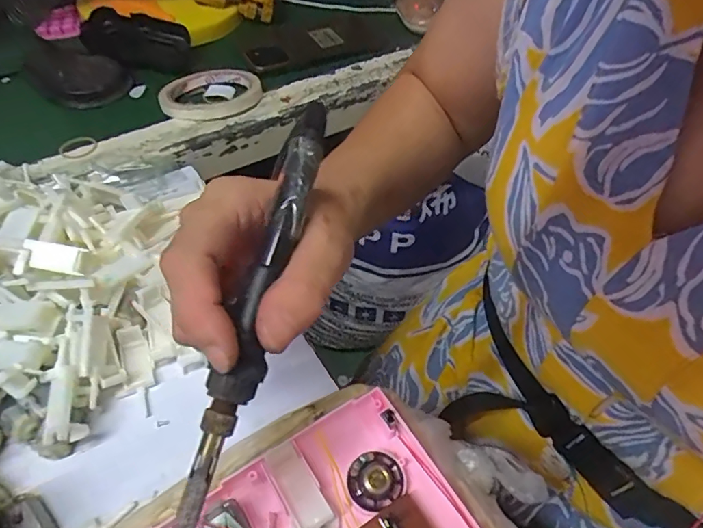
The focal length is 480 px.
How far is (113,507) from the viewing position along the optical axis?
0.27 m

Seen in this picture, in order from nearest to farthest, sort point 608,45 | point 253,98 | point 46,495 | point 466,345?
1. point 608,45
2. point 46,495
3. point 466,345
4. point 253,98

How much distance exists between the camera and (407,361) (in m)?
0.40

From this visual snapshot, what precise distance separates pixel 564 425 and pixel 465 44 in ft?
0.85

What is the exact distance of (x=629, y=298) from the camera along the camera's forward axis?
205 mm

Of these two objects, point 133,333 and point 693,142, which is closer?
point 693,142

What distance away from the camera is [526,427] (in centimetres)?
33.5

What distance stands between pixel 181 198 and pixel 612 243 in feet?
1.08

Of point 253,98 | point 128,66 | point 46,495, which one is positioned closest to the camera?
point 46,495

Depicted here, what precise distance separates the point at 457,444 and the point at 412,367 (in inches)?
4.87

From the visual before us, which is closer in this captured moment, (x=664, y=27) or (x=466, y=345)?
(x=664, y=27)

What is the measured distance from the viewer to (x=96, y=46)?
1.747ft

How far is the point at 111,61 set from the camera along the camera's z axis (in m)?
0.52

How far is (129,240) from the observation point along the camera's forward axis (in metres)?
0.35

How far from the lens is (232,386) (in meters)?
0.18

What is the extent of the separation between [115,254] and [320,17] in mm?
436

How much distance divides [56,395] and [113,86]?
13.78 inches

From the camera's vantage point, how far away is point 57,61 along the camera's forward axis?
50.4cm

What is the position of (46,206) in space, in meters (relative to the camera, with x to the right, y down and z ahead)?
(-0.226, -0.042, 0.358)

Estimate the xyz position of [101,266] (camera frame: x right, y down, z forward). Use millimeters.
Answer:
(-170, 2, 329)

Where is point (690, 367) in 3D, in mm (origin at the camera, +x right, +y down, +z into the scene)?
(135, 41, 193)

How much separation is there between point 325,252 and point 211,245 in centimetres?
4.9

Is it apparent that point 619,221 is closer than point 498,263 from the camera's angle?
Yes
